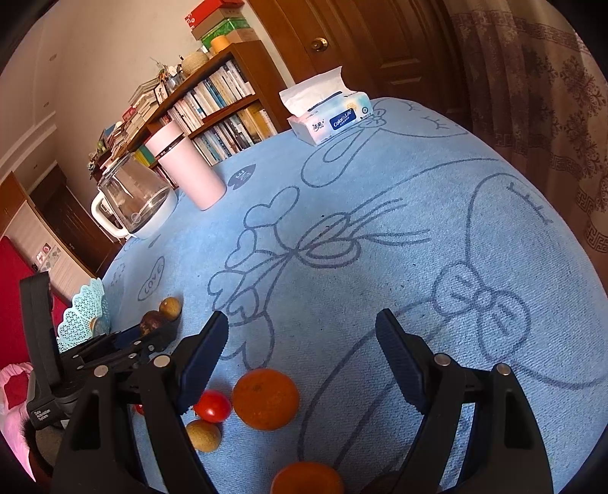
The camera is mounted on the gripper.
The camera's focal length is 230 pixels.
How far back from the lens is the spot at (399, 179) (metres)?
The depth is 0.211 metres.
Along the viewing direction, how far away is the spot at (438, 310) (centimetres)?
It's about 12.2 centimetres away.
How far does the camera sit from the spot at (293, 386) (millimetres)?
The depth is 115 millimetres.
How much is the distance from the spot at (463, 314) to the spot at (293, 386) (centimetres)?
That's roughly 10.8 centimetres.
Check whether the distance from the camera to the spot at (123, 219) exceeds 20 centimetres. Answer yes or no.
yes
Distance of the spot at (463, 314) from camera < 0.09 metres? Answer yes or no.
no
